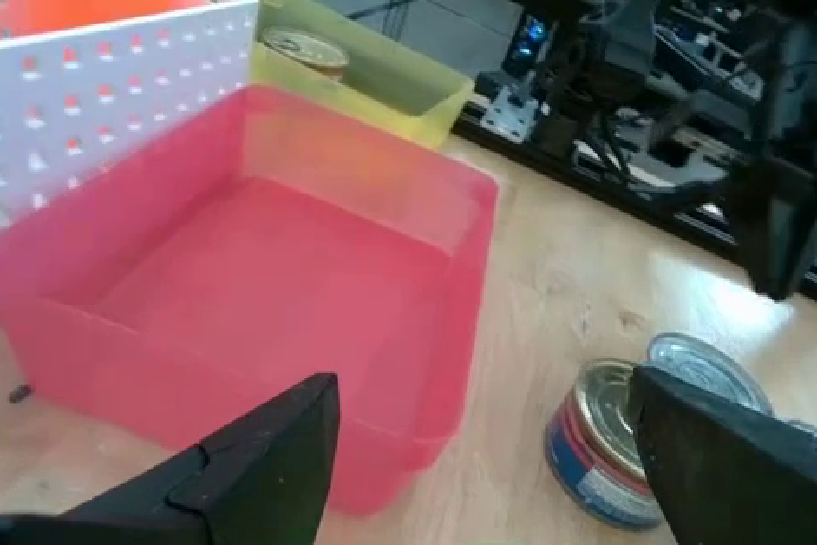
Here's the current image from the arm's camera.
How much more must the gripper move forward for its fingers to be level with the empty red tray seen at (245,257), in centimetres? around 23.7 cm
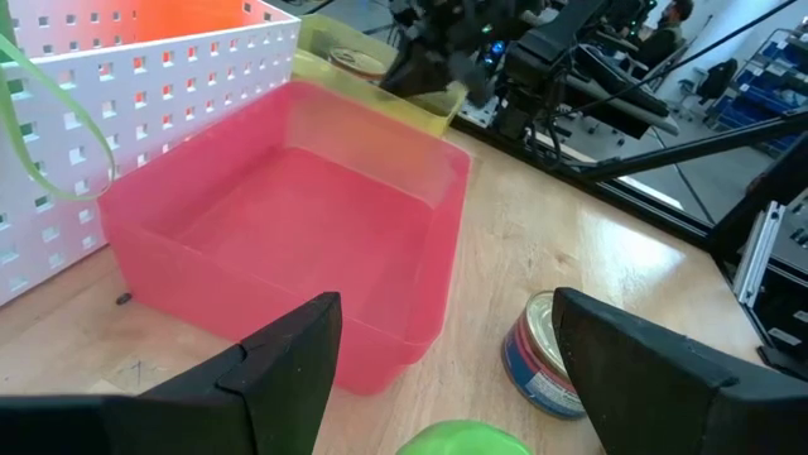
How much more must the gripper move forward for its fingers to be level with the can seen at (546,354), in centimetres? around 12.4 cm
